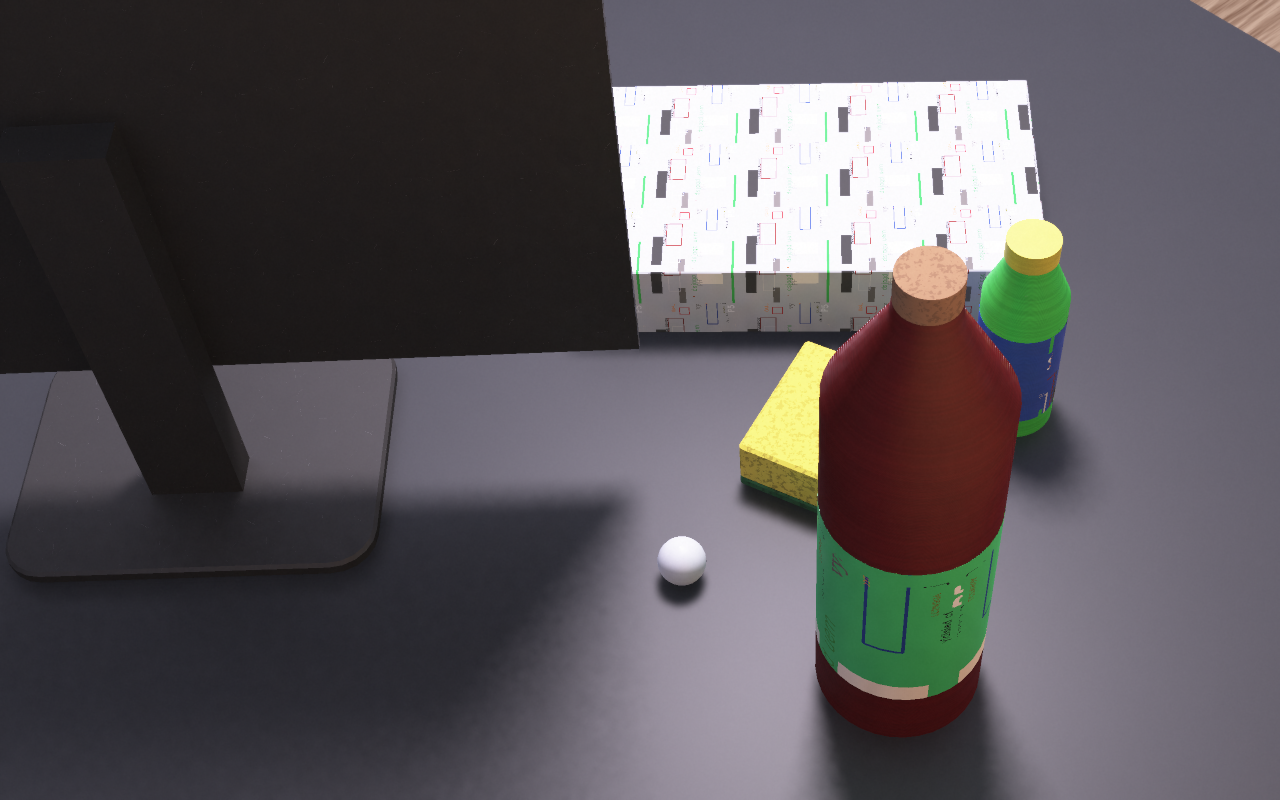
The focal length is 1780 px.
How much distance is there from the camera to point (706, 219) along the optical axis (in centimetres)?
110.3

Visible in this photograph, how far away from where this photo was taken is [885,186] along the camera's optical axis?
1.11m

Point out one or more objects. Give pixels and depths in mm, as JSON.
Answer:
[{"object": "monitor", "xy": [281, 249], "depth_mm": 929}]

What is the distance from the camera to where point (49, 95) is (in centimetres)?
84.7

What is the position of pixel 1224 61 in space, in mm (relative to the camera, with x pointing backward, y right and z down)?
(-1242, 408, -236)

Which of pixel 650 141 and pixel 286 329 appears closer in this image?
pixel 286 329

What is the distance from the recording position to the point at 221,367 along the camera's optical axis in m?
1.11

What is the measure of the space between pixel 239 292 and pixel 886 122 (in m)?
0.44

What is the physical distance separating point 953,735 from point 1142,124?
1.606 feet

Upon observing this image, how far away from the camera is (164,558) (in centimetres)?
102.6

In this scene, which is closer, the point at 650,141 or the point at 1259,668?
the point at 1259,668

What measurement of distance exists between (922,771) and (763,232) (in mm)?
349

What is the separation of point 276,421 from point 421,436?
0.293 feet

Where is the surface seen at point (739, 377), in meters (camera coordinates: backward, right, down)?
(-1.094, 0.061, -0.014)

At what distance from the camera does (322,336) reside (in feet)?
3.22

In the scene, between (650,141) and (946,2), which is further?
(946,2)

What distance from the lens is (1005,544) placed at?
100.4 centimetres

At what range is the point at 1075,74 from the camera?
1244 millimetres
